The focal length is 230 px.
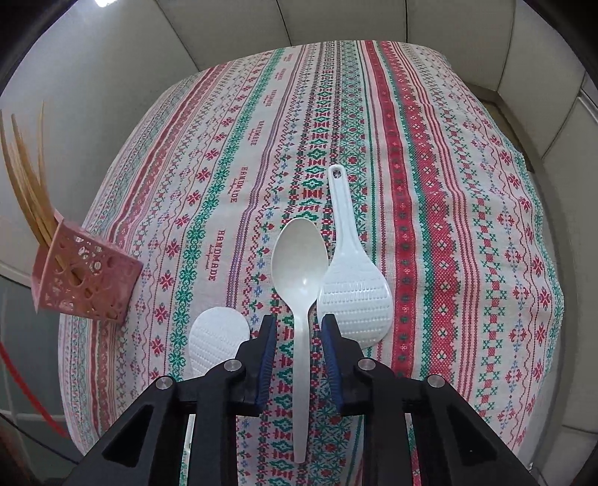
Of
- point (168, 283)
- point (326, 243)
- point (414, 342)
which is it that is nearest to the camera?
point (414, 342)

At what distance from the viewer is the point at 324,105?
20.9 cm

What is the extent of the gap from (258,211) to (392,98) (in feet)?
0.648

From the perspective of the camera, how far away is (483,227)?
13.2 centimetres

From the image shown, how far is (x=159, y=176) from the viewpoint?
0.235 m

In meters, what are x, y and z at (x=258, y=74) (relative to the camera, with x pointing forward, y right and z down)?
(0.268, -0.066, -0.296)

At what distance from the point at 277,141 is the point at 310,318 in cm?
16.8

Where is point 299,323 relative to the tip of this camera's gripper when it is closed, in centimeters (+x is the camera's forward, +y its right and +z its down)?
(0.4, -0.2, -0.1)

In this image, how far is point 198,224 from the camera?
0.604 ft

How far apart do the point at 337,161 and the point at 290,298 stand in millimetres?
120

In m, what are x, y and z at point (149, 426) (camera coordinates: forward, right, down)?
(0.043, -0.043, 0.047)

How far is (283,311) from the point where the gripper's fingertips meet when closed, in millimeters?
23

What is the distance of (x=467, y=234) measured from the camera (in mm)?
133

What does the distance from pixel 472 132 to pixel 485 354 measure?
0.210m

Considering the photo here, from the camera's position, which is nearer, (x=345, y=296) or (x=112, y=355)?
(x=345, y=296)

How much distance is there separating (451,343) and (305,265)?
10.9 centimetres

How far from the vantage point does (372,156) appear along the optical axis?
17.3 cm

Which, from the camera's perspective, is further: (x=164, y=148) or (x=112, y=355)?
(x=164, y=148)

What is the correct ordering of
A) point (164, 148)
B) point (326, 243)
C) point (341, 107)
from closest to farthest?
point (326, 243), point (341, 107), point (164, 148)

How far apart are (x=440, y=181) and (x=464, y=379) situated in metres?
0.150

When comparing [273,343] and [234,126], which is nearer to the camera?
[273,343]

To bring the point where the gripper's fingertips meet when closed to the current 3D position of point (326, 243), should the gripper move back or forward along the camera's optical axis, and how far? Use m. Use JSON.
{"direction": "forward", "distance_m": 0.023}

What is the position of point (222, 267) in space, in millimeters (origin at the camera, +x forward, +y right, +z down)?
(167, -59, 4)

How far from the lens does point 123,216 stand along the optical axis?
229 mm

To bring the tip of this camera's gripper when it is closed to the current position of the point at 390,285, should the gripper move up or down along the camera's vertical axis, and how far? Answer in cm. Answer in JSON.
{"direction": "up", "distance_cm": 2.3}

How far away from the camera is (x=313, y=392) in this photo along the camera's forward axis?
12.8 centimetres

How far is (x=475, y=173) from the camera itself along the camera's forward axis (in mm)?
147
